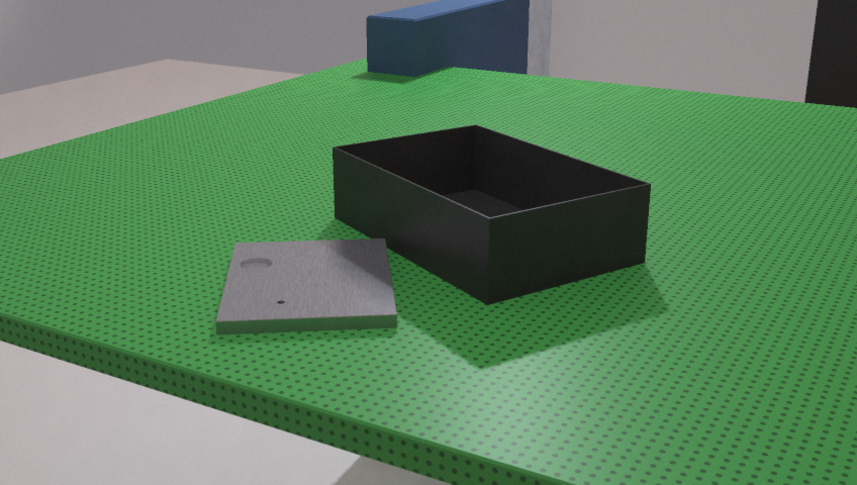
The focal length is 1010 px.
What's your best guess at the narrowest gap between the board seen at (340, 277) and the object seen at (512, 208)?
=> 0.4 cm.
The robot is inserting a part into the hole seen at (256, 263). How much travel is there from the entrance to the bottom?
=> 0.3 cm.
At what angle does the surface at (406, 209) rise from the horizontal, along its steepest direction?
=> 90 deg.
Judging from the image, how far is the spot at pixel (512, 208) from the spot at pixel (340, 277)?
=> 30.2 cm.
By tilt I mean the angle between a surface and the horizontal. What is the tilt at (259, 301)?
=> 0 deg.
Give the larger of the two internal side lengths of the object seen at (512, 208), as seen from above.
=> 29.3 cm.
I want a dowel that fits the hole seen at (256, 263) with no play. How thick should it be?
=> 3.2 cm.
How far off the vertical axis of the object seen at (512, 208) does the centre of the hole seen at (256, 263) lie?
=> 24.9 cm.
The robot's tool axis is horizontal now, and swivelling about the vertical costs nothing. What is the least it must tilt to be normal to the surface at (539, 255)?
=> 0 deg.
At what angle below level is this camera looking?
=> 20 deg.
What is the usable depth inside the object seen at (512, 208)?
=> 8.2 cm.
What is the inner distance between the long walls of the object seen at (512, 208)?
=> 19.3 cm.
